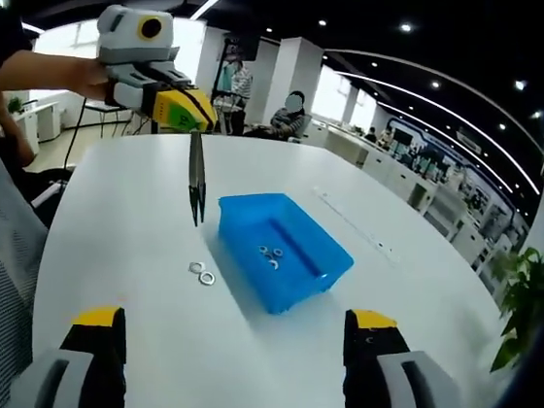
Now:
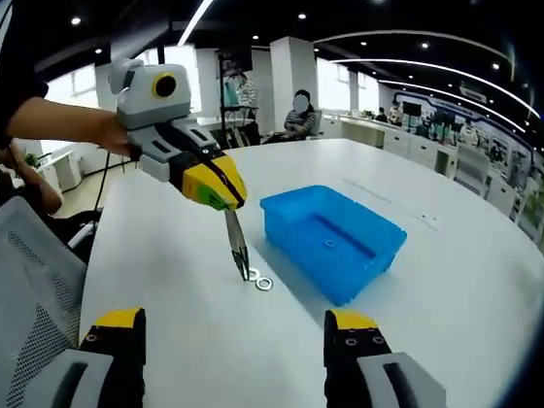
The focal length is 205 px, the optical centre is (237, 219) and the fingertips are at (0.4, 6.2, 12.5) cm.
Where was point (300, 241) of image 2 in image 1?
[250, 244]
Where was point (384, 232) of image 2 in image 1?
[332, 254]
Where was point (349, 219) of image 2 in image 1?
[302, 233]
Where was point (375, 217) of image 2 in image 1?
[327, 237]
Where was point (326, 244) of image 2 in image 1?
[275, 252]
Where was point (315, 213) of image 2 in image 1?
[272, 219]
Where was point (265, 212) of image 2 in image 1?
[222, 210]
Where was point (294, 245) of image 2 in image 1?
[244, 247]
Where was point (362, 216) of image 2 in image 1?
[316, 233]
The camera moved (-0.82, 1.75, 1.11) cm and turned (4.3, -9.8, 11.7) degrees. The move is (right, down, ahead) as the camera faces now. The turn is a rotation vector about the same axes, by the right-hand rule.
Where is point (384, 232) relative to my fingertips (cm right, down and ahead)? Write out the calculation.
In image 1: (332, 254)
Lens distortion: noticeable, but triangulation still works here
Without the rotation = (332, 254) rotated by (-4.3, 9.8, -11.7) degrees = (388, 248)
Parallax in y = 248 - 232 = 16 px
Pixels from centre = 248 - 219 = 29 px
Depth = (focal length * move down - pixels from centre * move ahead) / parallax = (205 * 1.75 - 29 * 1.11) / 16 = (358.75 - 32.19) / 16 = 326.56 / 16 = 20.4 cm
Right of the camera: about 17.9 cm
Down from the camera: about 1.6 cm
From the fingertips = (right, down, depth) - fingertips = (17.9, 1.6, 20.4) - (0.4, 6.2, 12.5) = (17.5, -4.6, 7.9) cm
Would the fingertips close on that exact spot? no
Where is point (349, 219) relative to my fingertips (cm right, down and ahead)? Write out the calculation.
In image 1: (302, 233)
Lens distortion: noticeable, but triangulation still works here
Without the rotation = (302, 233) rotated by (-4.3, 9.8, -11.7) degrees = (347, 232)
Parallax in y = 232 - 219 = 13 px
Pixels from centre = 232 - 219 = 13 px
Depth = (focal length * move down - pixels from centre * move ahead) / parallax = (205 * 1.75 - 13 * 1.11) / 13 = (358.75 - 14.43) / 13 = 344.32 / 13 = 26.5 cm
Right of the camera: about 16.1 cm
Down from the camera: about -0.1 cm
From the fingertips = (right, down, depth) - fingertips = (16.1, -0.1, 26.5) - (0.4, 6.2, 12.5) = (15.7, -6.3, 14.0) cm
Would the fingertips close on that exact spot? no
